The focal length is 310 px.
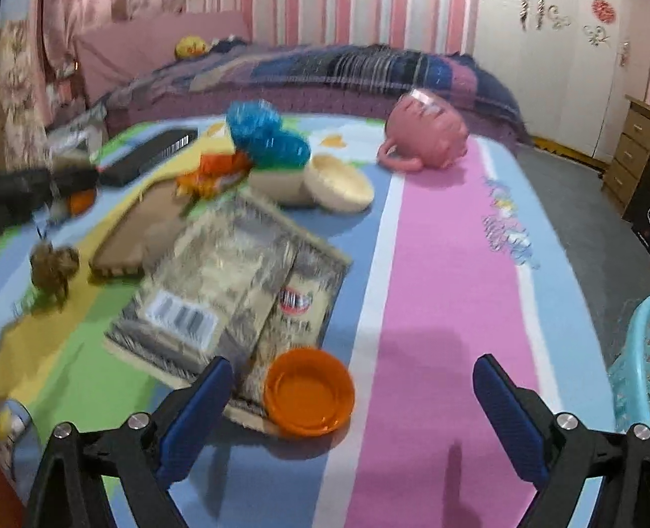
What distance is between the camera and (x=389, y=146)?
1.037 feet

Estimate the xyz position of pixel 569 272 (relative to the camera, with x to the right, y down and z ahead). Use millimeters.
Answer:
(195, 6, 192)

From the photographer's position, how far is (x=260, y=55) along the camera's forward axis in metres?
1.347

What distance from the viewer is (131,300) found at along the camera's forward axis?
0.400 ft

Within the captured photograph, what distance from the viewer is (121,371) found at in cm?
14.5

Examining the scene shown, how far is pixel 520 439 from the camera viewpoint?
0.064m

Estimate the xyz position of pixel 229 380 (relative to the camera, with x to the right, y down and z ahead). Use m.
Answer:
(-0.036, 0.043, 0.105)

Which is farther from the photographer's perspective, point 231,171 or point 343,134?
point 343,134

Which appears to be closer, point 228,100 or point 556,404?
point 556,404

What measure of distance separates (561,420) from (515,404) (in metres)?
0.016

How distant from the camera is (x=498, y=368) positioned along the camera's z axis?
0.089 meters

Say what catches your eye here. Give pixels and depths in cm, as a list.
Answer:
- orange lid (310, 392): 12.6 cm

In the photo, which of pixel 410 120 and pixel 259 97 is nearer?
pixel 410 120

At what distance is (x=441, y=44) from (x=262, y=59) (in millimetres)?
1952

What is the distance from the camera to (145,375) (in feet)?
0.473

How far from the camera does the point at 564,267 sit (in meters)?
0.196

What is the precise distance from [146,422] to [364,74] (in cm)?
112.2

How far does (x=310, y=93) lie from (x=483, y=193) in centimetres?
94.0
